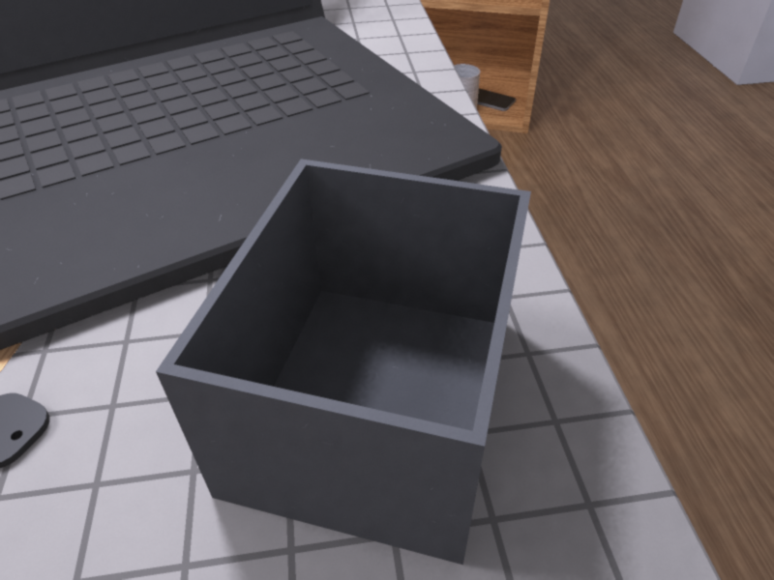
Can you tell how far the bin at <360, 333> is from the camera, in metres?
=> The depth is 0.245 meters.
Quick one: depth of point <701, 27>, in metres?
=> Point <701, 27> sits about 1.900 meters away.
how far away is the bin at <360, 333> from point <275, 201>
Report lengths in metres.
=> I get 0.068 meters.
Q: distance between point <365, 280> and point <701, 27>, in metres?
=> My estimate is 2.086 meters.
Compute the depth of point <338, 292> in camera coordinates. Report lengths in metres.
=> Depth: 0.260 meters.
